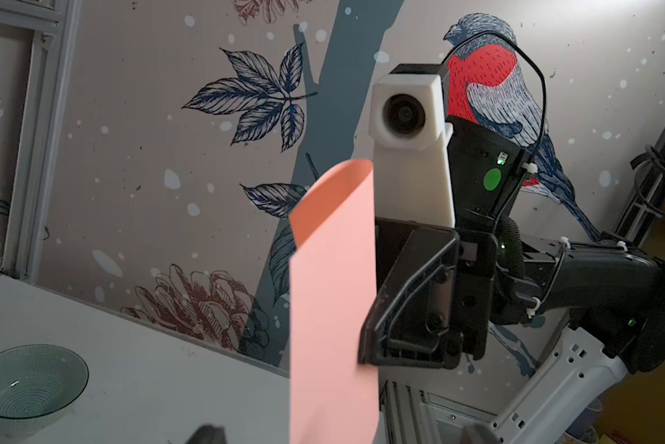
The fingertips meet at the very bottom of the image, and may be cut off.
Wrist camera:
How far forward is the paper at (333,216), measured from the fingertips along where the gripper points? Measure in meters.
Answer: 0.038 meters
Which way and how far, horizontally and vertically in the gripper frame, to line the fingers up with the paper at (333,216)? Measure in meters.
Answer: Left 0.004 meters; up 0.036 meters
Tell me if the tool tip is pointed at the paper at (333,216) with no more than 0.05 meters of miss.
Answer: Yes
